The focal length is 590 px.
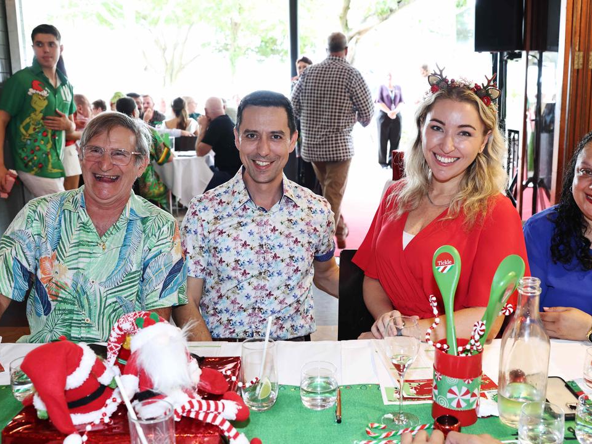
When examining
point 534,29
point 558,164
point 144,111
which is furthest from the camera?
point 144,111

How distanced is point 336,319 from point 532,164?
2.49 meters

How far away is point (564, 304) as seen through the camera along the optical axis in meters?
1.85

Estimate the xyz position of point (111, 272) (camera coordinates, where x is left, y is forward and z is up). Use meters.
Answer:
(0.57, 1.86, -0.16)

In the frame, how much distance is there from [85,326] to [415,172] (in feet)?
4.06

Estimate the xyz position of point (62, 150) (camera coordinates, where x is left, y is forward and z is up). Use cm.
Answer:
(175, 452, 54)

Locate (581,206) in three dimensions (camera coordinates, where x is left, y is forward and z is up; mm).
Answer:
(-923, 1850, 49)

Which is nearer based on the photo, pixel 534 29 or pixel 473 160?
pixel 473 160

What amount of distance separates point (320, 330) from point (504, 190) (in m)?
1.88

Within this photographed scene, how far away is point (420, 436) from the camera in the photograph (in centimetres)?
106

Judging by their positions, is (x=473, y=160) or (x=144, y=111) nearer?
(x=473, y=160)

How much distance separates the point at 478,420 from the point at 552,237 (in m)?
0.90

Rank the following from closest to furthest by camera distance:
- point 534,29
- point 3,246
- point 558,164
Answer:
point 3,246 < point 558,164 < point 534,29

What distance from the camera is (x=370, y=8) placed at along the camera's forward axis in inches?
361

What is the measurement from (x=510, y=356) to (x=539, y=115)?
160 inches

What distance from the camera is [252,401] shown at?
1304 millimetres

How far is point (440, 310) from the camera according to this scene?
1968 mm

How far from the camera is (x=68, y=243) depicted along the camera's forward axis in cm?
186

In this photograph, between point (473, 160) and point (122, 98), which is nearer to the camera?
point (473, 160)

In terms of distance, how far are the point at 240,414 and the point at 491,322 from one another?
21.6 inches

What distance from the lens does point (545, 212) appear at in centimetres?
202

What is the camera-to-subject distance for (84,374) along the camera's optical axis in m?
1.08

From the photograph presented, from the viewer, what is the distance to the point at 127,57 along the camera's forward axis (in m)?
8.32
